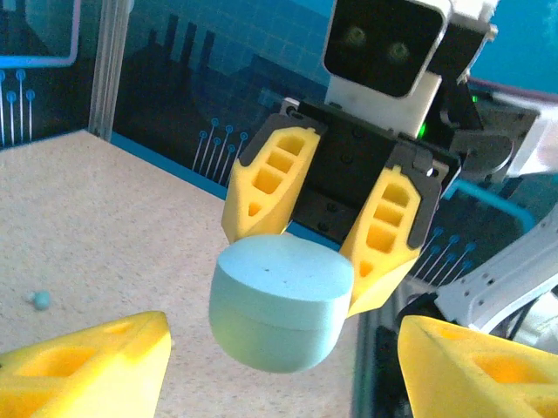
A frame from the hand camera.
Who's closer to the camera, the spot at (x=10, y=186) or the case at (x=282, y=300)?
I'd say the case at (x=282, y=300).
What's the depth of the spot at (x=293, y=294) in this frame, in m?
It's 0.081 metres away.
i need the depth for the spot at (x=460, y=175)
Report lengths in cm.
About 24.4 centimetres.
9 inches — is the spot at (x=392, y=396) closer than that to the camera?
no
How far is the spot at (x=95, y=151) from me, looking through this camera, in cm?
Approximately 71.7 centimetres.
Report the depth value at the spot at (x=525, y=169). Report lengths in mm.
Somewhere near 265 millimetres.
